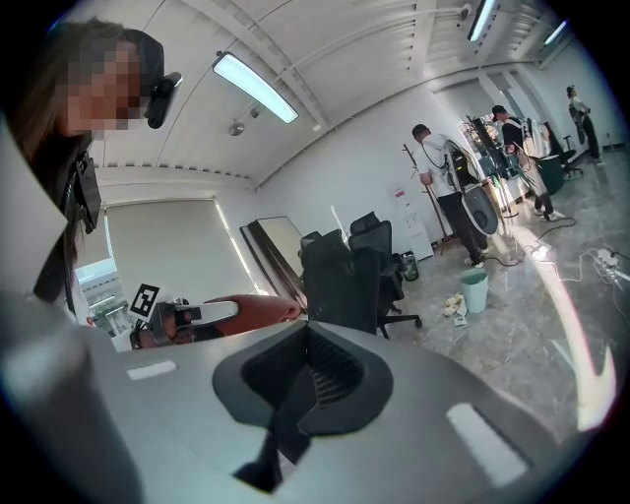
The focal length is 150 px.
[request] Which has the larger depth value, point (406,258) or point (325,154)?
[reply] point (325,154)
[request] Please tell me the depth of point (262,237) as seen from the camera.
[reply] roughly 8.0 ft
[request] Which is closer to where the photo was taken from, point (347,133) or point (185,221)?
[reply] point (185,221)
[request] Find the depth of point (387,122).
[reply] roughly 6.5 ft
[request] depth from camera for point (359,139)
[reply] roughly 7.4 ft
